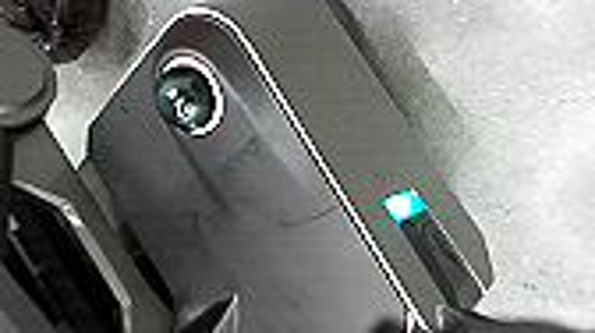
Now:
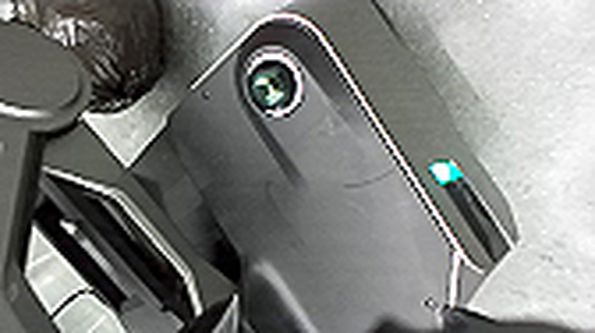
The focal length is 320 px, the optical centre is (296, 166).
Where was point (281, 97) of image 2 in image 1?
[196, 115]
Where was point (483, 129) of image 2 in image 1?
[460, 145]
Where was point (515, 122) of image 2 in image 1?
[495, 138]
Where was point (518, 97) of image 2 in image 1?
[499, 111]
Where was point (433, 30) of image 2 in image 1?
[405, 34]
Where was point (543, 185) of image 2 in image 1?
[526, 209]
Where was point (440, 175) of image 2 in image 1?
[397, 210]
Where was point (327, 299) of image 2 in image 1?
out of view
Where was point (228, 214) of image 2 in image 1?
[157, 246]
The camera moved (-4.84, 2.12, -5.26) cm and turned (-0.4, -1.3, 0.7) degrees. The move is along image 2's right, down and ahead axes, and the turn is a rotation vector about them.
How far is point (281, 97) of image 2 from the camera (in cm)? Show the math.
Same point in image 1: (196, 115)
Lens distortion: small
Without the rotation = (196, 115) rotated by (0.4, 1.3, -0.7) degrees = (203, 114)
Disparity in x = 203 − 281 = -78 px
Pixels from centre = 203 − 296 = -93 px
Depth = (focal length × move right − pixels from centre × move ahead) / disparity = (320 × (-4.84) − (-93) × (-5.26)) / (-78) = (-1548.8 − 489.18) / (-78) = -2037.98 / (-78) = 26.1 cm
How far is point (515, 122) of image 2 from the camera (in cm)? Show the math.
Same point in image 1: (495, 138)
Lens distortion: small
Without the rotation = (495, 138) rotated by (0.4, 1.3, -0.7) degrees = (505, 133)
Disparity in y = 133 − 122 = 11 px
Pixels from centre = 133 − 166 = -33 px
Depth = (focal length × move down − pixels from centre × move ahead) / disparity = (320 × 2.12 − (-33) × (-5.26)) / 11 = (678.4 − 173.58) / 11 = 504.82 / 11 = 45.9 cm
